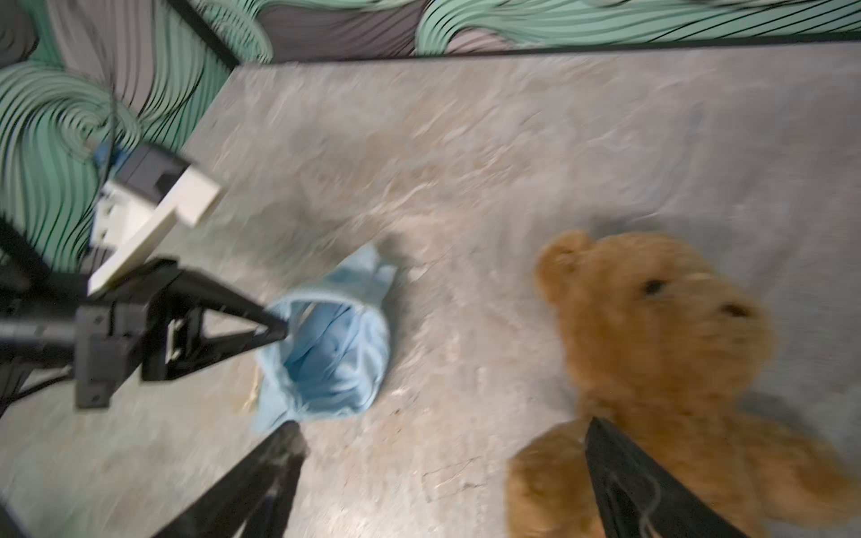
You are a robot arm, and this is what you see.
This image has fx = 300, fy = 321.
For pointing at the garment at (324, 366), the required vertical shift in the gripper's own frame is down.
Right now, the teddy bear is 14 centimeters from the gripper tips.
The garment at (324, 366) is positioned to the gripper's left.
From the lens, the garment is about 30 centimeters away.
